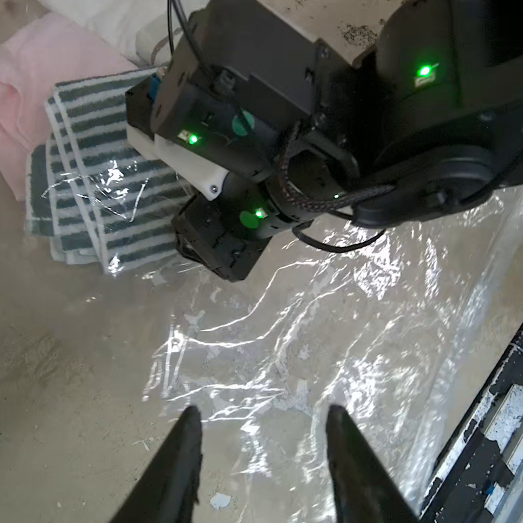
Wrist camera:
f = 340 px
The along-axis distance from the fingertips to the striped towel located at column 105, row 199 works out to 24.2 cm.
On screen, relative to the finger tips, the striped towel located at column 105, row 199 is higher.
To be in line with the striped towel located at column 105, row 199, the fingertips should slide 15.6 cm to the left.
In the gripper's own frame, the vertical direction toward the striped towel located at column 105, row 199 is down.
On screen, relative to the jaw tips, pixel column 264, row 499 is lower.
